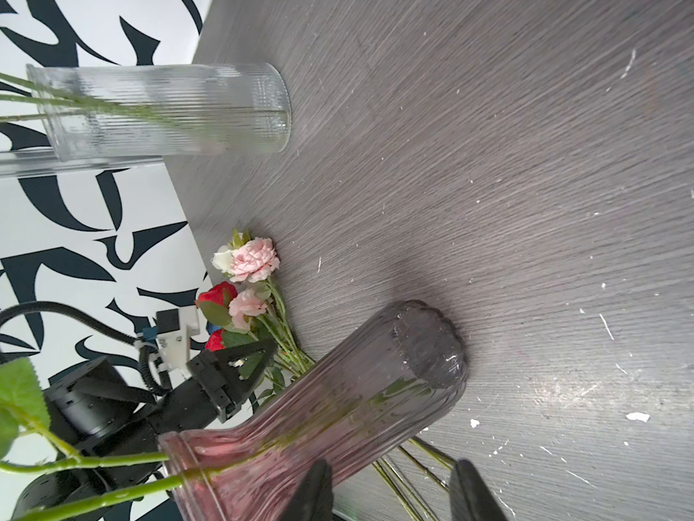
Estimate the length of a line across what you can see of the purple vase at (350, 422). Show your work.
Actual size ≈ 20.9 cm
Edges: (183, 519), (465, 357)
Size in the image = √((465 - 183)² + (519 - 357)²) = 325 px
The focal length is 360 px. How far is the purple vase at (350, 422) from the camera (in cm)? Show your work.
Depth = focal length × actual size / size in the image = 360 × 20.9 / 325 = 23.2 cm
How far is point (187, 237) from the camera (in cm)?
79.2
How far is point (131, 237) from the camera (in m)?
0.73
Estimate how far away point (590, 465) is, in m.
0.26
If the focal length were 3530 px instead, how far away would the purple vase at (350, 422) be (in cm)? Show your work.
Depth = focal length × actual size / size in the image = 3530 × 20.9 / 325 = 227.0 cm
